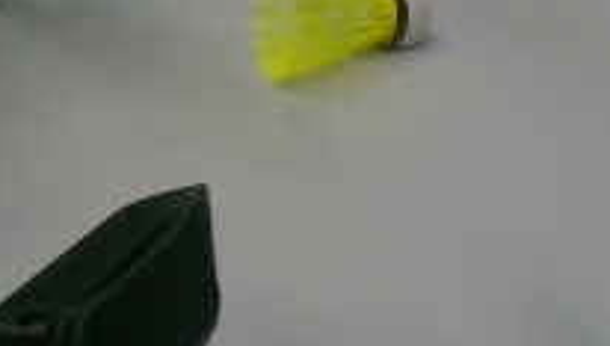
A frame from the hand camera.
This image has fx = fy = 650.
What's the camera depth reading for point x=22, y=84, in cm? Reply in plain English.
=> 31.4 cm from the camera.
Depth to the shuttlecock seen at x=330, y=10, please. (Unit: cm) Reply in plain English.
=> Estimated at 28.9 cm.
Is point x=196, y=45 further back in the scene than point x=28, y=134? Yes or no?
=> yes
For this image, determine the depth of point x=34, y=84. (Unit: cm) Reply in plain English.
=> Estimated at 31.2 cm.
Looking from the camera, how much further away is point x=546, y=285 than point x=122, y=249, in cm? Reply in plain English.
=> Roughly 12.3 cm farther from the camera.
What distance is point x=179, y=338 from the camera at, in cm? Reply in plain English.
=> Estimated at 8.3 cm.
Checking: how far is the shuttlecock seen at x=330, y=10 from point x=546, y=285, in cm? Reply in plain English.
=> About 15.6 cm.
